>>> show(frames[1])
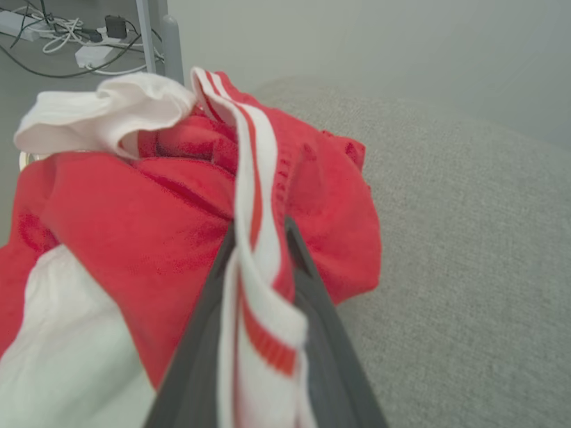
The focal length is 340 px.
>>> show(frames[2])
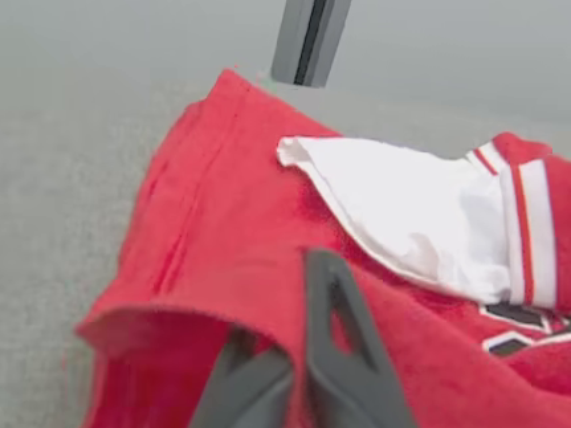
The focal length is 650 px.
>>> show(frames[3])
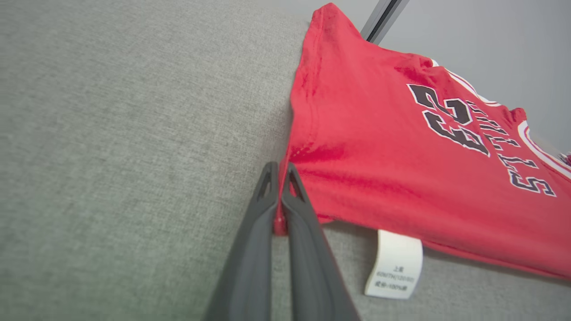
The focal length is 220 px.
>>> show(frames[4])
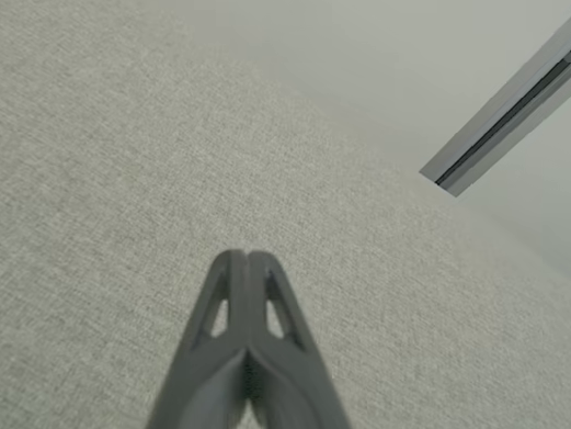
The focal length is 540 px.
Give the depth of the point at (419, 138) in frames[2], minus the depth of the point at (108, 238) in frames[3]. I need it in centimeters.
29 cm
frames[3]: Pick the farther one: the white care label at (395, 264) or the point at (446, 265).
the point at (446, 265)
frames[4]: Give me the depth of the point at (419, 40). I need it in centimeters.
67 cm
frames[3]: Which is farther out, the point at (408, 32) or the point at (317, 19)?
the point at (408, 32)
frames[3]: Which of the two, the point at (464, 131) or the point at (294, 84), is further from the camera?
the point at (464, 131)
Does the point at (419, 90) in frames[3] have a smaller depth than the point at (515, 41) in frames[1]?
yes
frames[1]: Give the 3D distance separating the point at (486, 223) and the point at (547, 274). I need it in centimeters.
5 cm
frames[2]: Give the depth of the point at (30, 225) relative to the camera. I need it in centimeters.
24 cm
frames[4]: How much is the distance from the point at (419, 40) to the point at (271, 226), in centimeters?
50 cm
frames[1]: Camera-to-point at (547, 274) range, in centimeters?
21 cm
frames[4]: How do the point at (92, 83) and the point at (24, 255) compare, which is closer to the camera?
the point at (24, 255)
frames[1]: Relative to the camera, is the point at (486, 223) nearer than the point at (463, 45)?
yes
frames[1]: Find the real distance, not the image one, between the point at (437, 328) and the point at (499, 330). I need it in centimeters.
3 cm
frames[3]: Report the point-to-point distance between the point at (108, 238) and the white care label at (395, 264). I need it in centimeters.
12 cm
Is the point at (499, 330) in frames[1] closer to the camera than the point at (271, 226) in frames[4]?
yes
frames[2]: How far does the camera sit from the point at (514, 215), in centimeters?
25 cm
